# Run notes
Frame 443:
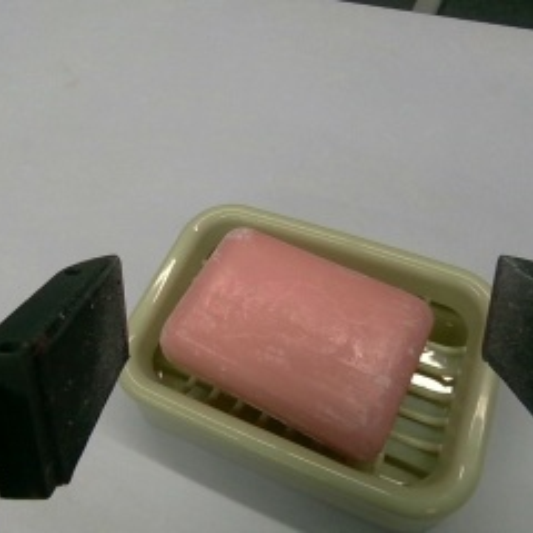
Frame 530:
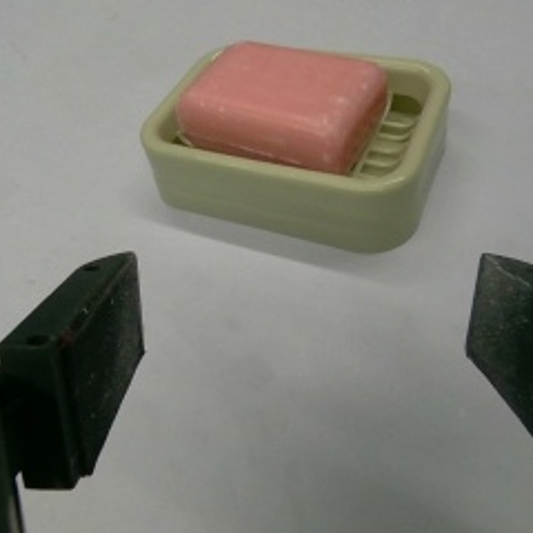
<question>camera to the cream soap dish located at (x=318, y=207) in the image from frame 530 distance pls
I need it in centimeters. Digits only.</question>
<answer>18.3</answer>
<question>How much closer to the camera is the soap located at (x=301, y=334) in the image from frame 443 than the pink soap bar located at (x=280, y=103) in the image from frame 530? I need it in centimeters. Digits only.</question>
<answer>3.9</answer>
